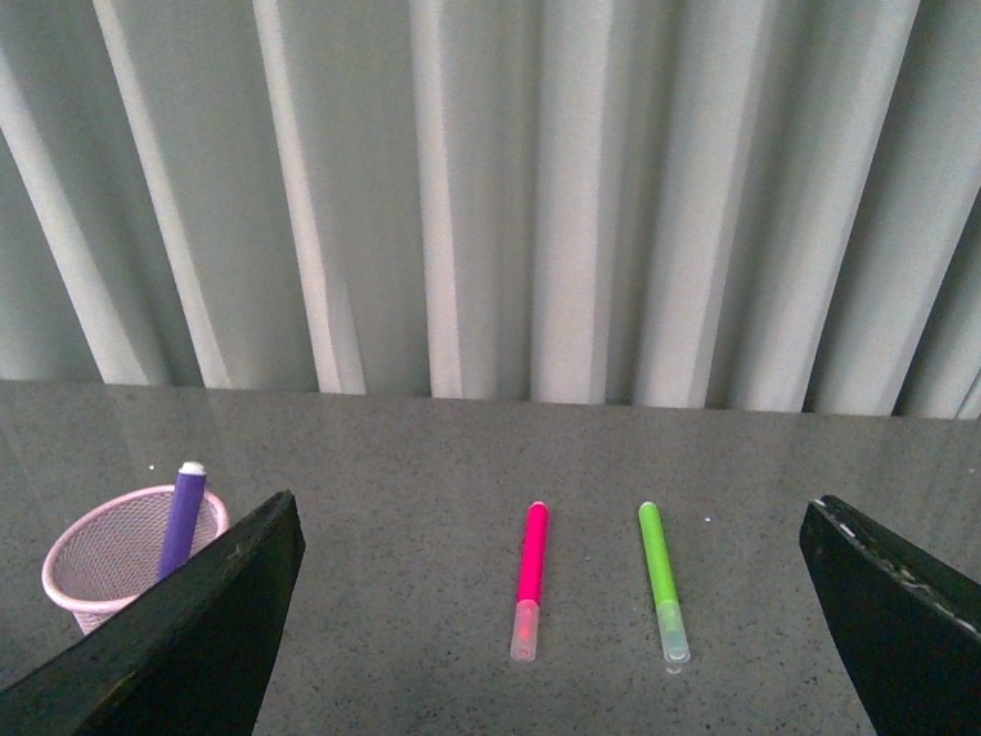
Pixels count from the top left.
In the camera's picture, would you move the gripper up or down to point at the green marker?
down
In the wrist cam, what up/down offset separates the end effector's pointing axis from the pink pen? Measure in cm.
down 25.8 centimetres
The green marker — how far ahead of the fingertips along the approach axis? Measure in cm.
21.4 centimetres
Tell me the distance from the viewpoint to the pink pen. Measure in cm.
41.7 centimetres
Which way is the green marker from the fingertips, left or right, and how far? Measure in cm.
right 10.6 centimetres
